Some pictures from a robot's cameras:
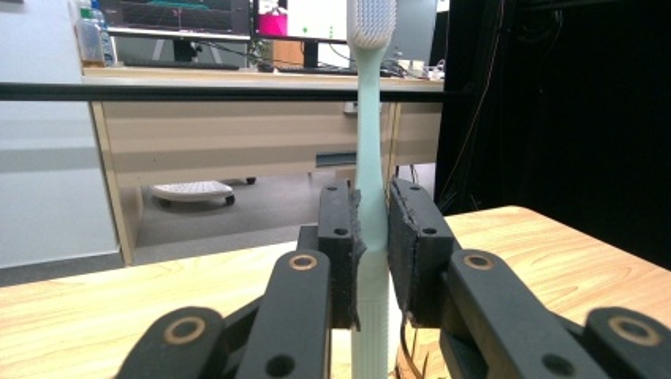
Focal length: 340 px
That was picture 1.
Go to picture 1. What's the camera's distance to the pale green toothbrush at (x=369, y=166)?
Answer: approximately 0.12 m
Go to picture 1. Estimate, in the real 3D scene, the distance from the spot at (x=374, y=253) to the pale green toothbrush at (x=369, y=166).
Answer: approximately 0.03 m
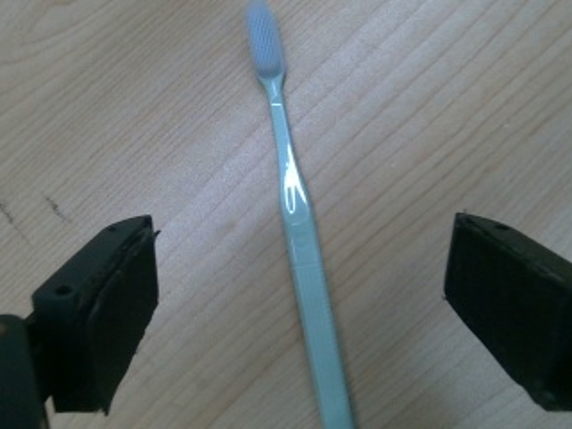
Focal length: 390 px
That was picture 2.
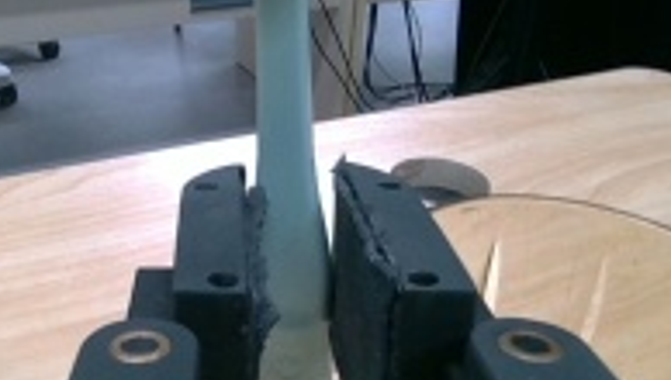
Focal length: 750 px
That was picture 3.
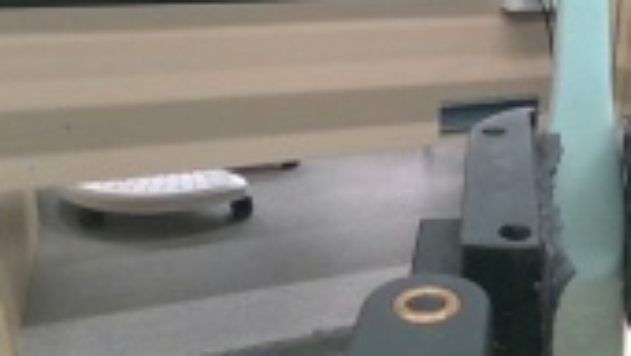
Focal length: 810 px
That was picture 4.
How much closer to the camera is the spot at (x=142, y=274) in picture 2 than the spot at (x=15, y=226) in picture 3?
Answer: 0.24 m
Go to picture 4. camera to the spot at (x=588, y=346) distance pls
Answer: approximately 0.11 m
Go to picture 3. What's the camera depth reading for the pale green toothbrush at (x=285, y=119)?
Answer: approximately 0.11 m
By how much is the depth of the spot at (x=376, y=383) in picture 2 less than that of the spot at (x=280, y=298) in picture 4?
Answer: 1.64 m
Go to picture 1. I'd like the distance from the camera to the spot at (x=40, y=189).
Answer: approximately 1.19 m
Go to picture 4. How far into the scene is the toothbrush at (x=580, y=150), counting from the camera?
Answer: approximately 0.11 m
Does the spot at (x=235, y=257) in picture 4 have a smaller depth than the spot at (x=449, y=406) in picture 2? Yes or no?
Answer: no
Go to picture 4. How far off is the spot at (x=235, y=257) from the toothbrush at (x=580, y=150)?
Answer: approximately 1.91 m
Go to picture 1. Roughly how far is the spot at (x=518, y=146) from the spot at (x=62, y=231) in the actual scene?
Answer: approximately 1.85 m
